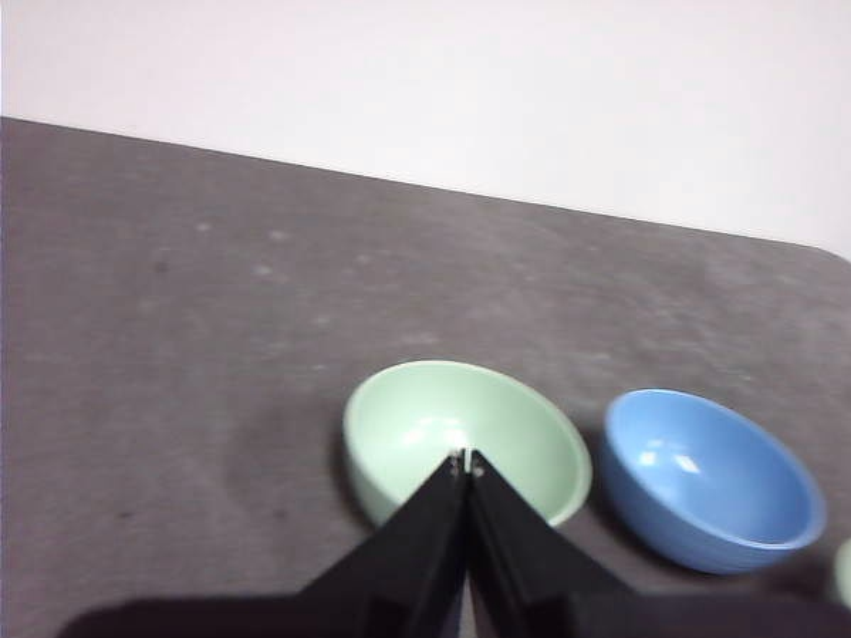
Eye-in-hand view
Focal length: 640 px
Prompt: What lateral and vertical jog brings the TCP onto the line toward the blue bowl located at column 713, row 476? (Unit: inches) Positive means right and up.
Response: (+6.9, -7.0)

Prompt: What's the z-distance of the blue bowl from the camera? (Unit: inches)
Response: 18.0

